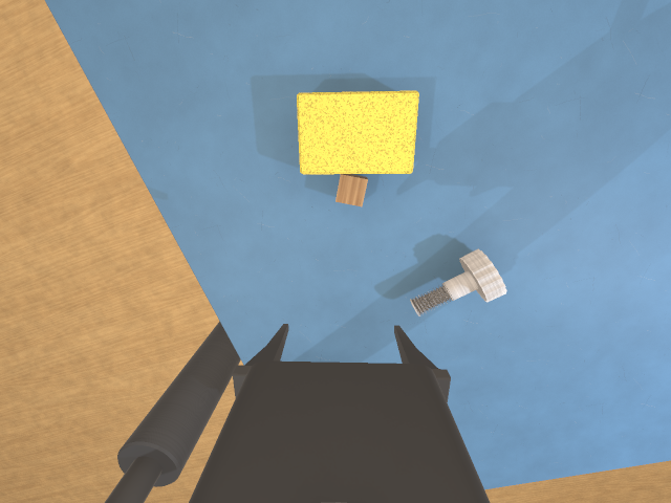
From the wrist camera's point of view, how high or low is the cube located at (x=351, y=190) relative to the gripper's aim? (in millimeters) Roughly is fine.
Up by 69mm.

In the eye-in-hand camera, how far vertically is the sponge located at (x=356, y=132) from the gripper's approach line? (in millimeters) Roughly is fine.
Up by 115mm.

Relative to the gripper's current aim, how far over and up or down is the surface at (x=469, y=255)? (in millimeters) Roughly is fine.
Right by 122mm / up by 7mm.

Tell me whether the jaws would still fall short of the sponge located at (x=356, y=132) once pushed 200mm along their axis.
No.

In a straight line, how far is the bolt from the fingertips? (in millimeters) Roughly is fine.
158mm.

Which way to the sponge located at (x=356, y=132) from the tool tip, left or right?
Right.

